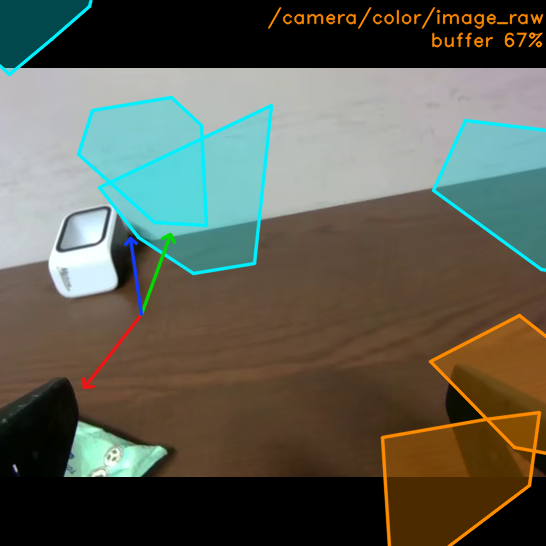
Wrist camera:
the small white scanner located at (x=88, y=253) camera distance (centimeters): 46.5
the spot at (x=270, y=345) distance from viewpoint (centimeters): 35.0
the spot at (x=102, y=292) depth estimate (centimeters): 49.0
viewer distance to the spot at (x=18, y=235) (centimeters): 59.7
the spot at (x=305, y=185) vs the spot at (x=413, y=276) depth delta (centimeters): 18.2
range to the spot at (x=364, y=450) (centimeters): 24.9
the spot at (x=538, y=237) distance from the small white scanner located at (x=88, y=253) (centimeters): 54.1
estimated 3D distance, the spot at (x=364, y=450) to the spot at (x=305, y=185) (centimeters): 42.5
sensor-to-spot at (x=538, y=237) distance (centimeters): 43.1
